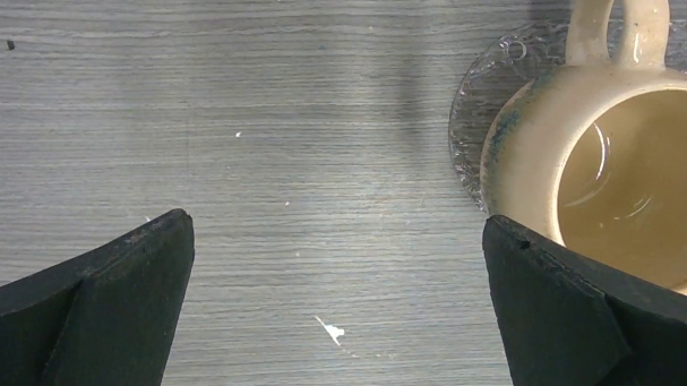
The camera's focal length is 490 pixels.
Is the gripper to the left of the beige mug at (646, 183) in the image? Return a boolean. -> true
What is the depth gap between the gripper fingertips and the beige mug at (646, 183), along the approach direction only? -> Roughly 6.1 centimetres ahead of the tips.
